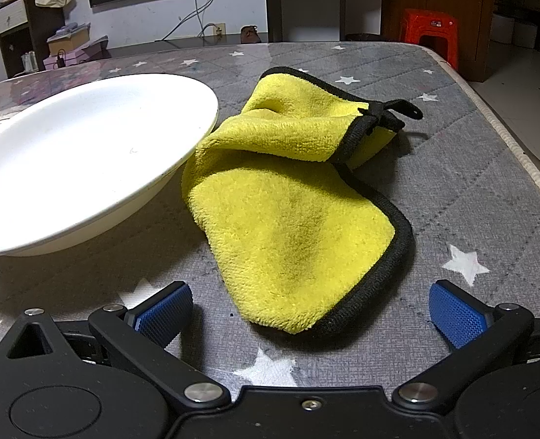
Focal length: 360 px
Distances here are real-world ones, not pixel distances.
1. Straight-line distance, the spot at [247, 200] to the spot at [101, 72]?
around 17.8 inches
2. The spot at [467, 25] and the spot at [352, 22]: distance?
around 30.5 inches
3. Tell me how far into the scene the spot at [244, 177] sits, measured from the camera.
around 6.1 inches
4. Which is the more faraway one, the spot at [101, 72] or the spot at [352, 22]?
the spot at [352, 22]
